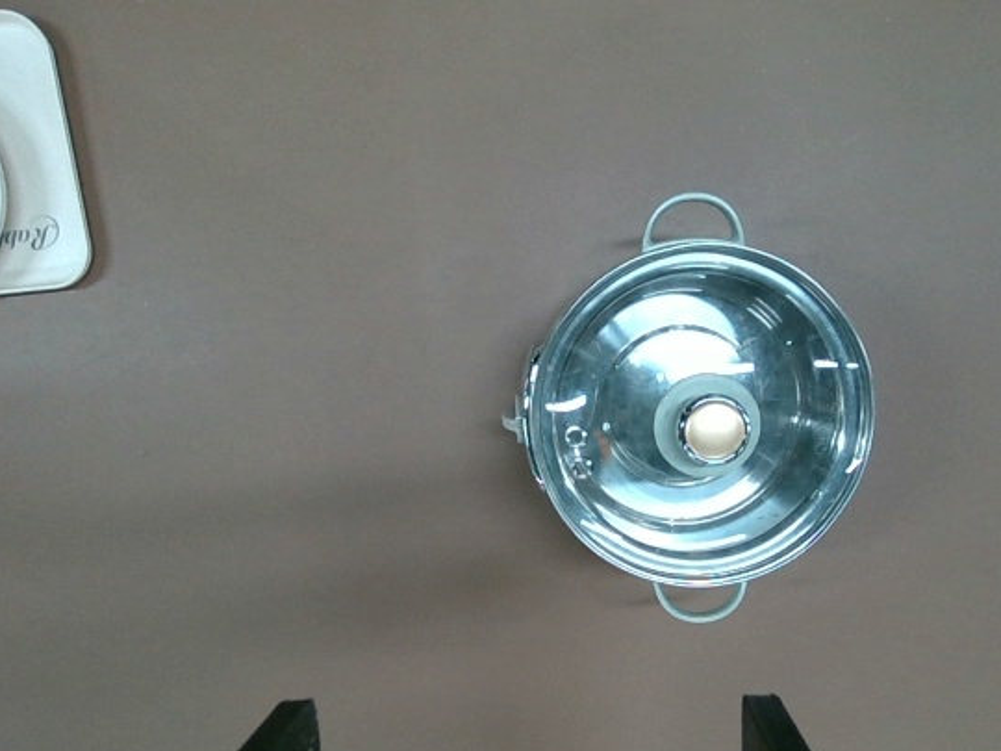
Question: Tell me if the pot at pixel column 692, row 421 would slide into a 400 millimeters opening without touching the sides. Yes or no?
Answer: Yes.

